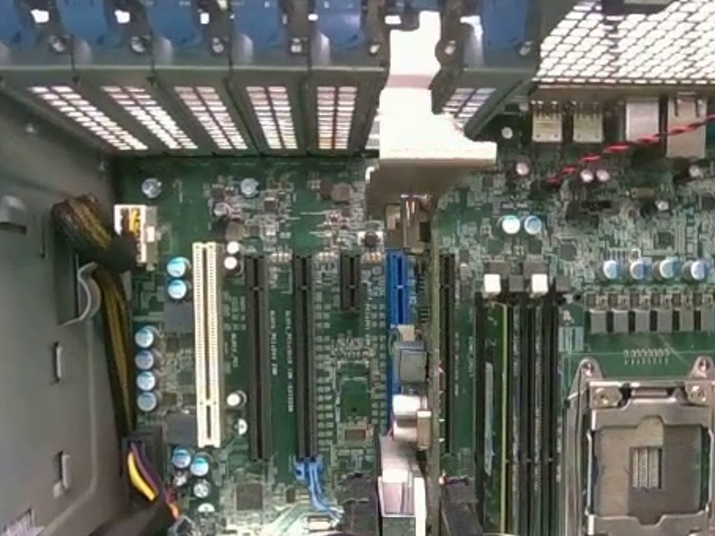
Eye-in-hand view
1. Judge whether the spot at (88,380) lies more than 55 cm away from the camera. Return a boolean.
False
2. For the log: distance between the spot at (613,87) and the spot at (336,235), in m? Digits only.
0.126
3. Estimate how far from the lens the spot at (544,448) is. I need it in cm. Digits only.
27.4
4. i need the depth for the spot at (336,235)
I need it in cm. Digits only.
27.5
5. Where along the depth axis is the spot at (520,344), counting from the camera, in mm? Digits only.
274
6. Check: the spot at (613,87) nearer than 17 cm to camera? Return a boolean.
False
